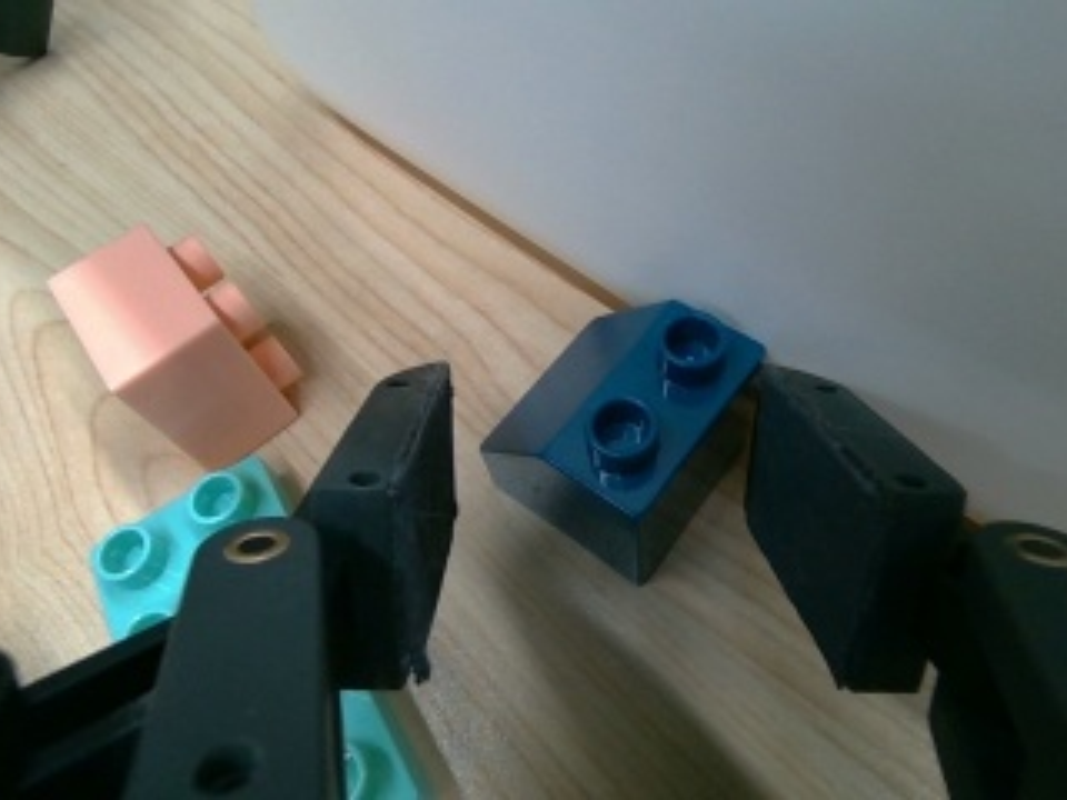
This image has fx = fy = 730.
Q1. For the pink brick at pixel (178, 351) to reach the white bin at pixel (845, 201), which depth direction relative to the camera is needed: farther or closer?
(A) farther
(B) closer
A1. B

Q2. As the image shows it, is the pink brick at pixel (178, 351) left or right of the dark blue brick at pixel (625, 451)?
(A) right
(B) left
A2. B

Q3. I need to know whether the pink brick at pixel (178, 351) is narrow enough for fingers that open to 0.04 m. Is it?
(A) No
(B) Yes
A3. B

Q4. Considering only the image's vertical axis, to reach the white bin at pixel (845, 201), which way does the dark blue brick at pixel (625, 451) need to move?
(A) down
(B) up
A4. B

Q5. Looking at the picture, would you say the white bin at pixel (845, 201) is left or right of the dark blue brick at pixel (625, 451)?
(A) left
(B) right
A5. B

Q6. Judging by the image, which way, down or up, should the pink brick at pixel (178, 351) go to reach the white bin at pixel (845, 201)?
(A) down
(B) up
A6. B

